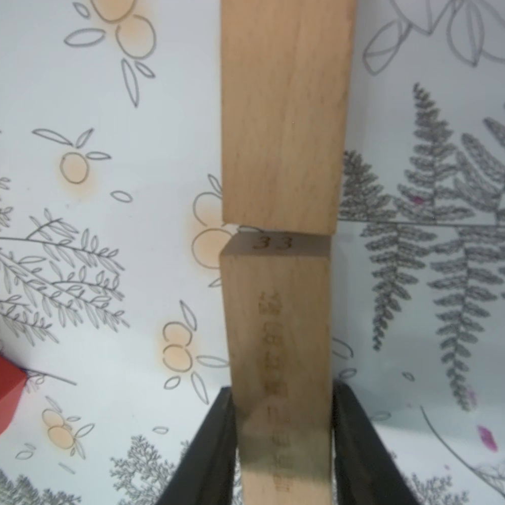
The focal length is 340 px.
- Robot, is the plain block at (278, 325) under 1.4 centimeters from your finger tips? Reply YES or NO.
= NO.
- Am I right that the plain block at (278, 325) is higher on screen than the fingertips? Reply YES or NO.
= YES.
